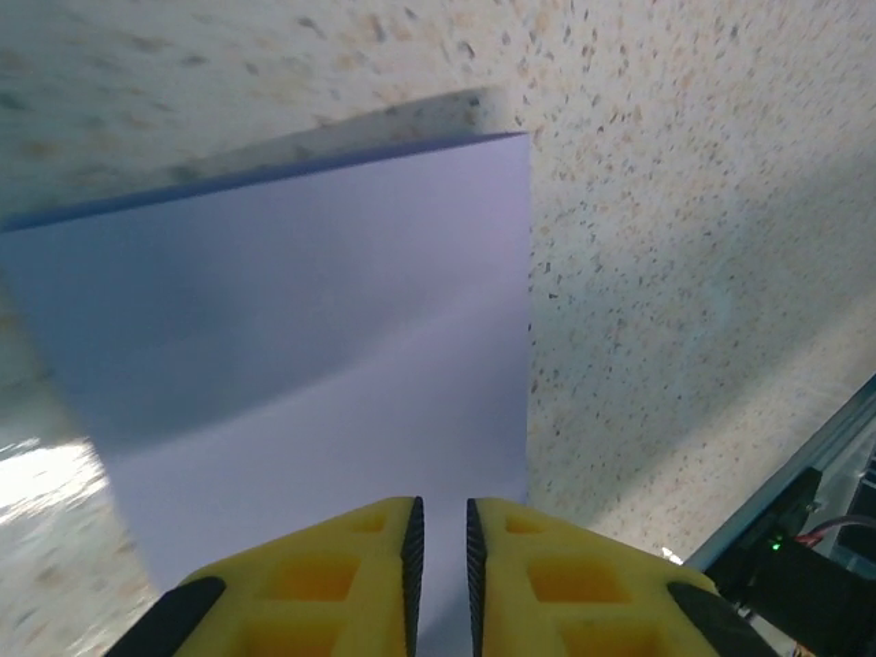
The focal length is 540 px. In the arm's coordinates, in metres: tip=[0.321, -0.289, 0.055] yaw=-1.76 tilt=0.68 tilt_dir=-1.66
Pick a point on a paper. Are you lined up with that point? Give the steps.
Paper: at (278, 355)
Going straight down, the gripper lands at: (338, 424)
Gap right in the picture ≈ -0.011 m
Gap up in the picture ≈ 0.021 m
Picture right, in the arm's axes = (cos(yaw), sin(yaw)) = (cos(-1.76), sin(-1.76)) = (-0.188, -0.982)
Picture up, in the arm's axes = (-sin(yaw), cos(yaw)) = (0.982, -0.188)
Move = gap right * picture right + gap up * picture up = -0.011 * (-0.188, -0.982) + 0.021 * (0.982, -0.188) = (0.023, 0.007) m
New position = tip + move = (0.321, -0.289) + (0.023, 0.007) = (0.344, -0.282) m
Length of the move = sqrt(0.023^2 + 0.007^2) = 0.024 m
Lined up (within 0.02 m)? 0.024 >= 0.02, so no
